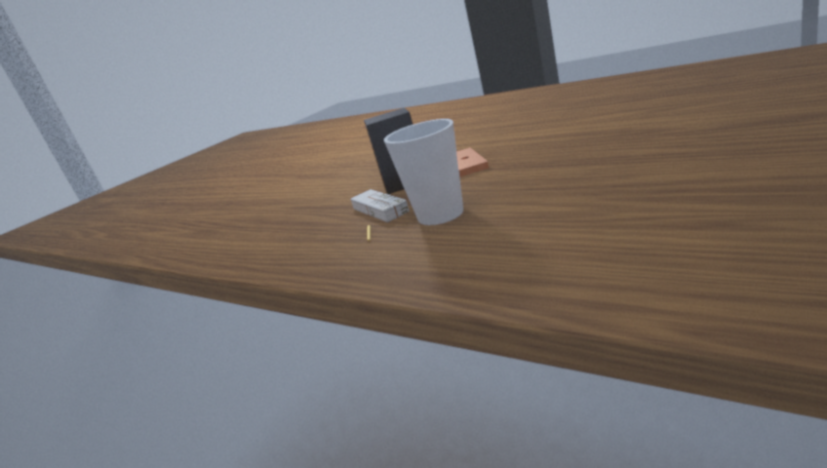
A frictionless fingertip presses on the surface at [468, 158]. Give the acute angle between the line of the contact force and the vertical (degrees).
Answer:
2
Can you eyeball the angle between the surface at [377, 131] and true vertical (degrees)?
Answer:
0
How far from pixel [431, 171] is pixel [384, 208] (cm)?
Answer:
8.7
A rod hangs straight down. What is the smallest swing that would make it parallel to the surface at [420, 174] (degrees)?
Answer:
7
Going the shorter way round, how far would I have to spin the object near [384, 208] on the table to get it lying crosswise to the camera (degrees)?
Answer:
57
